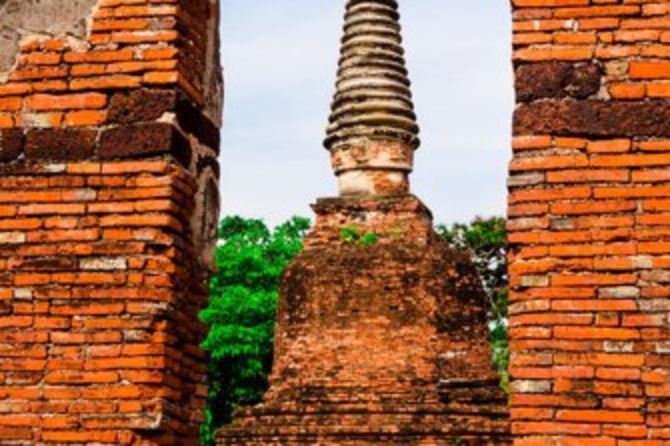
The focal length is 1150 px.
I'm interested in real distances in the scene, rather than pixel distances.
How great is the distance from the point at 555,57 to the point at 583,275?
1.03 metres

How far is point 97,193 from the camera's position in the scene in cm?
554

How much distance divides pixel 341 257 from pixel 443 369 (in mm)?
2064

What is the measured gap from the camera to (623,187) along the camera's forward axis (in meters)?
5.13

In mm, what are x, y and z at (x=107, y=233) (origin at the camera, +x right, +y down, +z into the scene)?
(-1081, 48, 5492)

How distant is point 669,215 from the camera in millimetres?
5075

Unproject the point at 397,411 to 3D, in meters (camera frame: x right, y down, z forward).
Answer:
(0.77, 2.34, 14.26)

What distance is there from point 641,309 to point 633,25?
1.32 metres

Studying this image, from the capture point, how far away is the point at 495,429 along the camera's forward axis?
14.2 metres

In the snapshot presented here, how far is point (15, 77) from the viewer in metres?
5.77

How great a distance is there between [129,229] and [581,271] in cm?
211

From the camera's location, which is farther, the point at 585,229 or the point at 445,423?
the point at 445,423

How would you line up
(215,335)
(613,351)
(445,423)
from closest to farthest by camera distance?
1. (613,351)
2. (445,423)
3. (215,335)

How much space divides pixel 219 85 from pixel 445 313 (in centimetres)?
933

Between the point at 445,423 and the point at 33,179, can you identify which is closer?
the point at 33,179

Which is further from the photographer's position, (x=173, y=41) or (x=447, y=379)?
(x=447, y=379)

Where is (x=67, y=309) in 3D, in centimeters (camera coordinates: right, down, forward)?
(-126, 41, 545)

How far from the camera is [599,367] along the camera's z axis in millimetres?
4959

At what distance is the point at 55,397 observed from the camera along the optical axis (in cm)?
536

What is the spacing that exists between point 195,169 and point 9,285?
106 cm

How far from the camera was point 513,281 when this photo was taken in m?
5.11

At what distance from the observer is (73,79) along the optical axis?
18.7ft

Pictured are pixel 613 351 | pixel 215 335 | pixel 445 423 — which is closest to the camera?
pixel 613 351
